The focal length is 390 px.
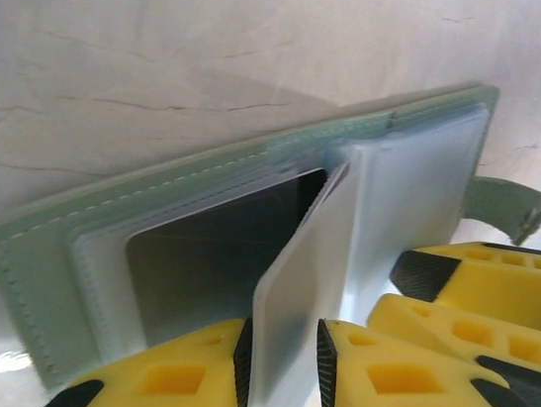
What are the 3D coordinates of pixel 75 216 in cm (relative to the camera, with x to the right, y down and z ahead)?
(-3.9, 0.3, 7.8)

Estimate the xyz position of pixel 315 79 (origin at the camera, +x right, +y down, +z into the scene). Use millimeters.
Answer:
(11, -31, 96)

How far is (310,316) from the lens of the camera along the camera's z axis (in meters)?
0.112

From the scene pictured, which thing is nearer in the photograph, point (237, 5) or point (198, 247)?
point (237, 5)

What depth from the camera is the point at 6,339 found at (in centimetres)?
8.4

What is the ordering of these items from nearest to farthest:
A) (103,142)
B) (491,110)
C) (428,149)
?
1. (103,142)
2. (428,149)
3. (491,110)

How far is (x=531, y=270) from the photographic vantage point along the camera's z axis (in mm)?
133

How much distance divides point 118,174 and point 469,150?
0.128 metres

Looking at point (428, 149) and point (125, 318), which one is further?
point (428, 149)

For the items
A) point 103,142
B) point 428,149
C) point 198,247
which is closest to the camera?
point 103,142

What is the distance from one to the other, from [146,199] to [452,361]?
6.8cm

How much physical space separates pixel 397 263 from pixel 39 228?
0.407ft

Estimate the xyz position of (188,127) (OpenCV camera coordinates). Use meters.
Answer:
(-0.018, -0.016, 0.083)

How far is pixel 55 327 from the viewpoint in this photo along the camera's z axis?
8.7 cm

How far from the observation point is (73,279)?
3.30 inches

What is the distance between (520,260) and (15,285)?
159mm

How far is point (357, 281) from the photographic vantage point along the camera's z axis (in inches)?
5.39

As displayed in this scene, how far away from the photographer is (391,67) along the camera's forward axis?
108 millimetres

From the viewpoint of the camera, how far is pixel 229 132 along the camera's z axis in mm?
90

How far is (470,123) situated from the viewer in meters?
0.136

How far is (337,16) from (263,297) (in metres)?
0.068

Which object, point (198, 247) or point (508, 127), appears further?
point (508, 127)
